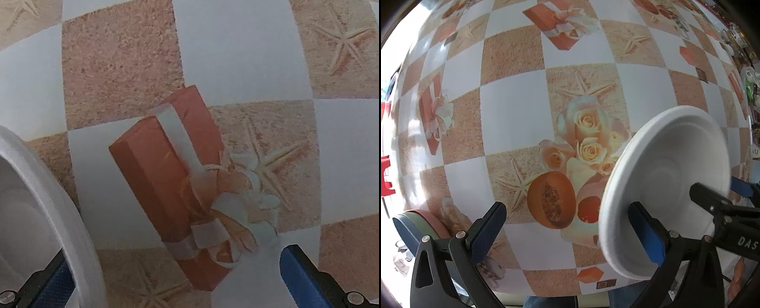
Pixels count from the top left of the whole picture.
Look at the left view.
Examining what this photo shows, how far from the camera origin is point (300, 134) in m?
0.114

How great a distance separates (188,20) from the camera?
0.114 meters

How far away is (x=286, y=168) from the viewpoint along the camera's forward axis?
11.5 cm

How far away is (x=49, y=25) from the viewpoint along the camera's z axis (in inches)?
4.68

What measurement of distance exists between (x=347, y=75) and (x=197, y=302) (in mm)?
152

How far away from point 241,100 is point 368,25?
10.2 cm

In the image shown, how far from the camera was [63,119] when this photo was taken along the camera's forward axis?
0.396ft

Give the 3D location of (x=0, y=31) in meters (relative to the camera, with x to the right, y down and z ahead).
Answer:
(-0.132, -0.092, 0.121)

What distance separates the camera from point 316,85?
0.367 feet

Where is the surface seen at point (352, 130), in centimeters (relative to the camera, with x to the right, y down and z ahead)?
(8.7, -1.4, 11.1)

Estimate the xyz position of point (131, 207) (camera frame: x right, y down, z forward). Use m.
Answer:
(-0.029, 0.026, 0.121)

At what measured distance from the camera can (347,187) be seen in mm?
113

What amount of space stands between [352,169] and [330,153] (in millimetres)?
17

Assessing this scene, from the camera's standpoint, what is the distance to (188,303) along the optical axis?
121 mm

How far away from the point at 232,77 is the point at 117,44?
6.1cm

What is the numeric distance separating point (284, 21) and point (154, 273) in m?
0.152

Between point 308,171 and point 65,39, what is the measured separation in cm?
15.0

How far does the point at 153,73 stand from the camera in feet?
0.383
